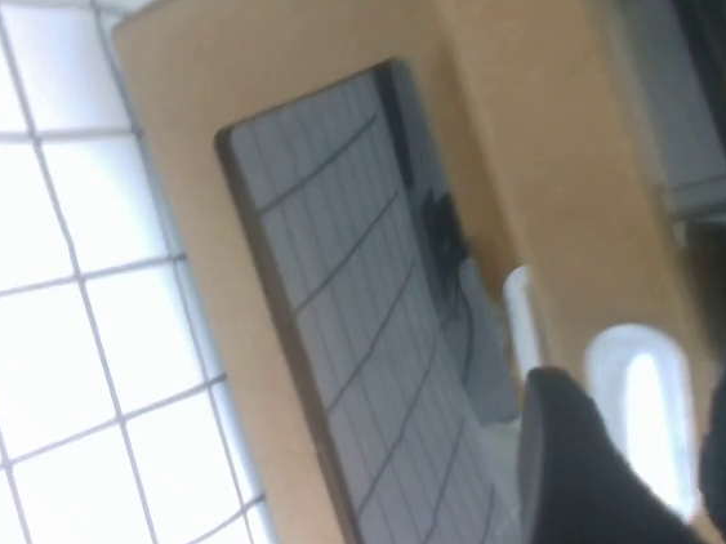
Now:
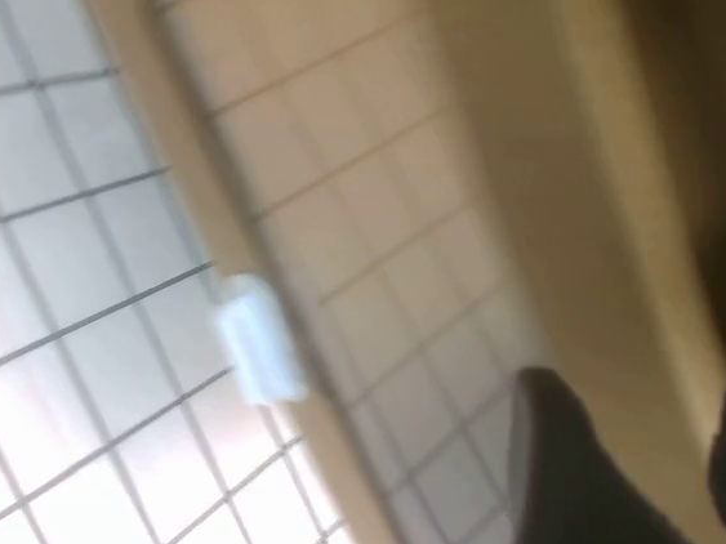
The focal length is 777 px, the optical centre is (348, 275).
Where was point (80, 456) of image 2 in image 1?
out of view
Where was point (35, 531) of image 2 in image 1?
out of view
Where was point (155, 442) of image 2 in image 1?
out of view
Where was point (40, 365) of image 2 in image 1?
out of view
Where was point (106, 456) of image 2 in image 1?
out of view
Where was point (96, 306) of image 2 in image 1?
out of view
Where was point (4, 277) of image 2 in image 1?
out of view
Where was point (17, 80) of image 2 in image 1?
out of view
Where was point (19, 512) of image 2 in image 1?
out of view
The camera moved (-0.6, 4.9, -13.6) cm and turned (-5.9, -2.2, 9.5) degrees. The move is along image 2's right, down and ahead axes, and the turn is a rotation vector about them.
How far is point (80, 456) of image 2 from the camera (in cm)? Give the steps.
In image 1: out of view, so can't triangulate
Depth by eye ≈ 30.3 cm
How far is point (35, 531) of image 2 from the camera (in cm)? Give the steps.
In image 1: out of view, so can't triangulate
Depth by eye ≈ 28.0 cm
